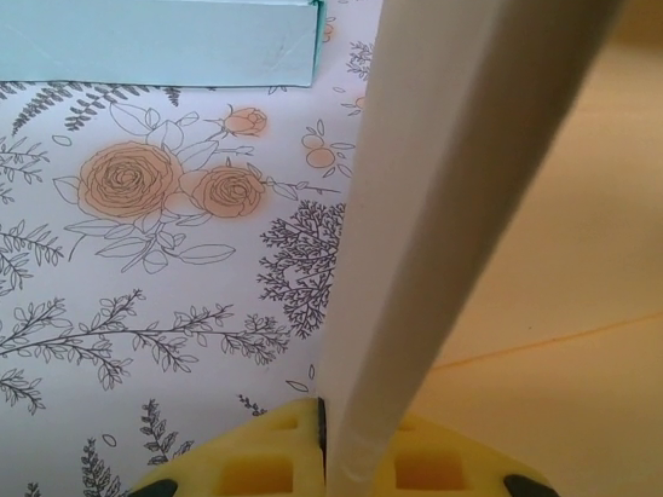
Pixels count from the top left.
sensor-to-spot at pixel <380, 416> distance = 5.2 cm
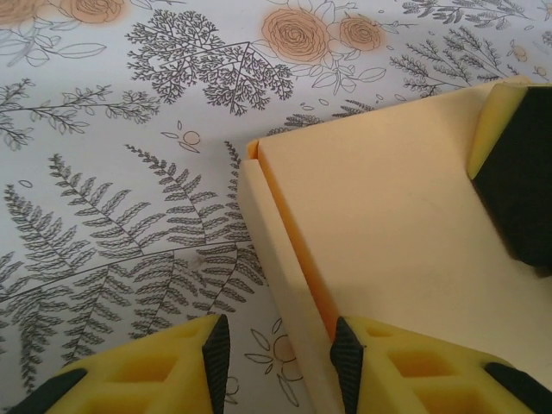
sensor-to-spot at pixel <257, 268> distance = 14.0 cm
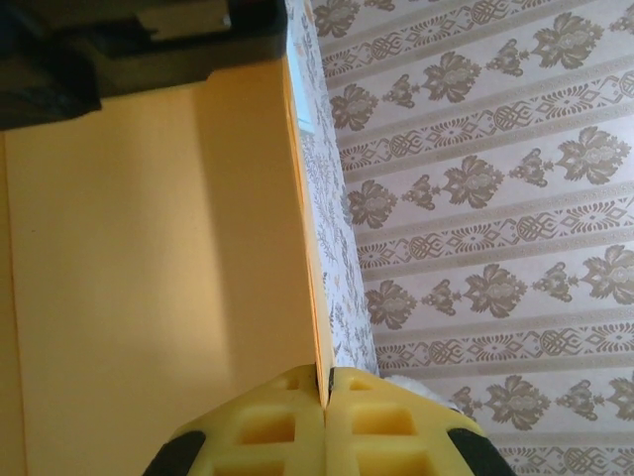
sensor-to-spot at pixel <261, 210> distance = 11.3 cm
